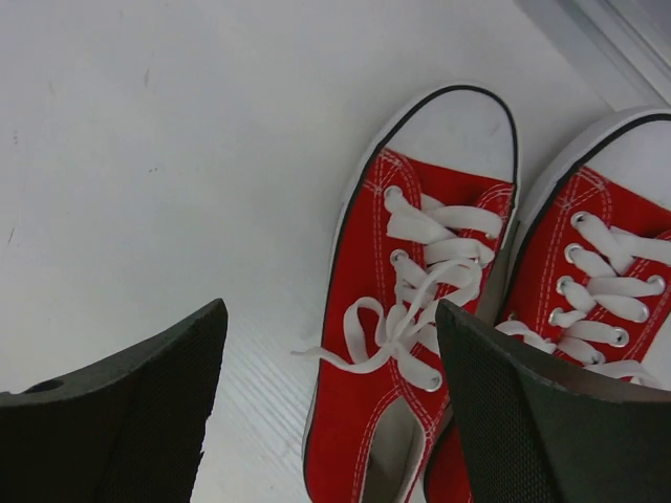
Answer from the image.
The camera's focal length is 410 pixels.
Query: How should I move, left or right, to get my gripper in line with the red shoe @ column 438, row 170? Return JSON.
Result: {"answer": "right"}
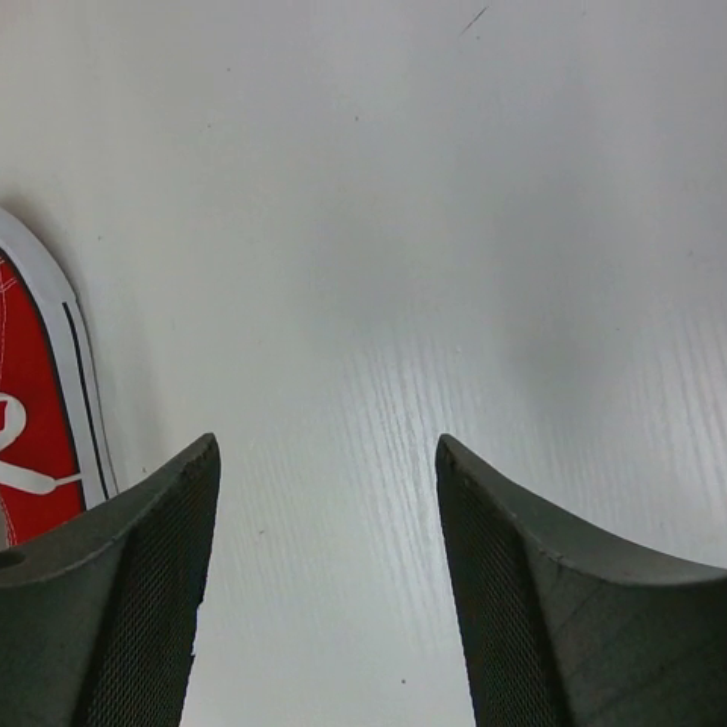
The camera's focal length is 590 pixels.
Query: How should I move, left or right, to get my gripper in line with the red shoe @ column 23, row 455? Return JSON.
Result: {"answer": "left"}
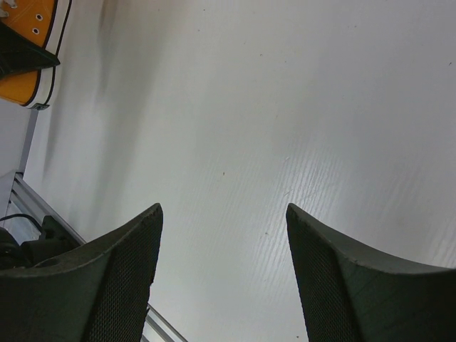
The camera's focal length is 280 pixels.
Query: How should I move, left or right, to get my gripper in line with the orange shoe? Return JSON.
Result: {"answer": "left"}
